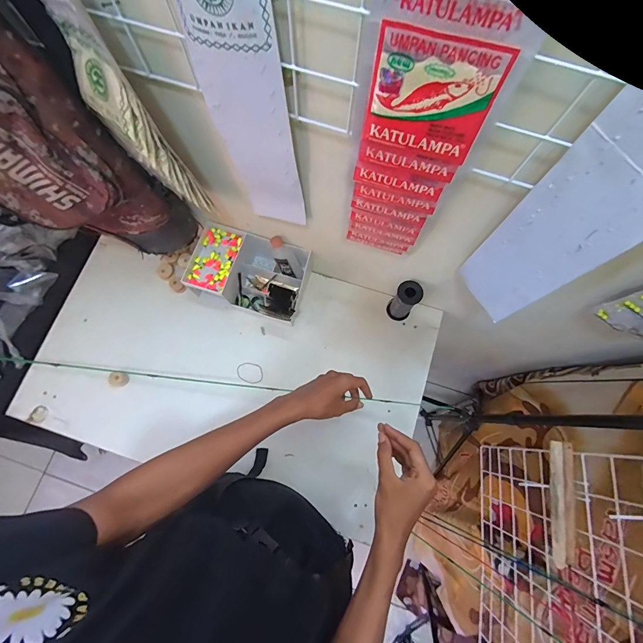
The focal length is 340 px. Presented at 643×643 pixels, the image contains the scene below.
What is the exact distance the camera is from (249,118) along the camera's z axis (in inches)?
14.87

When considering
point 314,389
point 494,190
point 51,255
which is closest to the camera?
point 494,190

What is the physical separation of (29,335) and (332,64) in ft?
2.668

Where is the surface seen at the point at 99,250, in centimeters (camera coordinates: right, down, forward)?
(-51.7, -16.5, 79.7)

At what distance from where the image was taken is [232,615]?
26.8 cm

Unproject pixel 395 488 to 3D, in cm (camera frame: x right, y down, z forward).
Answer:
(9.2, 21.0, 43.0)

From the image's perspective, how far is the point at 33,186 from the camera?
44.7 cm

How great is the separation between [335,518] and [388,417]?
218 millimetres

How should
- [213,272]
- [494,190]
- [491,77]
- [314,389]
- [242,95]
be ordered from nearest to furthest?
[491,77] → [242,95] → [494,190] → [314,389] → [213,272]

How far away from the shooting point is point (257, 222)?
2.186ft

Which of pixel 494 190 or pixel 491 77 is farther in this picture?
pixel 494 190

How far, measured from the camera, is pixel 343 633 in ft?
1.235

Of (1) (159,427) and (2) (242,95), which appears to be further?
(1) (159,427)

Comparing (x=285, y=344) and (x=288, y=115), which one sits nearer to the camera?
(x=288, y=115)

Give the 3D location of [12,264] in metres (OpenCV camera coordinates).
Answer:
(-0.674, -0.123, 0.746)

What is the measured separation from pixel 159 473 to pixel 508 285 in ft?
1.624

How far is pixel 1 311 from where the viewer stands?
2.454 feet

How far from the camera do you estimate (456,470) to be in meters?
1.148

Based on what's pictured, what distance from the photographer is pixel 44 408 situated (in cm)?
71.4

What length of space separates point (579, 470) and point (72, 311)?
1032mm

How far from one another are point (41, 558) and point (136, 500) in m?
0.112

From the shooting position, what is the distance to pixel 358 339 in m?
0.761

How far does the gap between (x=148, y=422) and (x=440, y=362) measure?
2.951 feet
